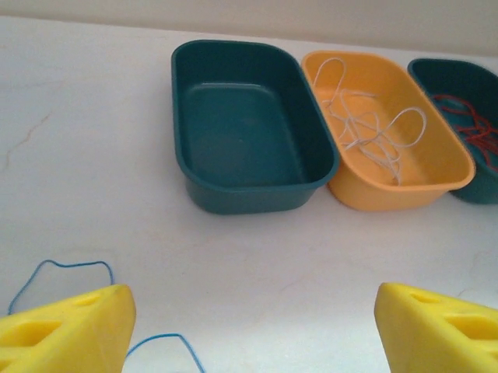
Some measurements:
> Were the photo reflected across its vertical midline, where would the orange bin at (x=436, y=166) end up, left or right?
left
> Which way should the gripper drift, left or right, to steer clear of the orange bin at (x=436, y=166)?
left
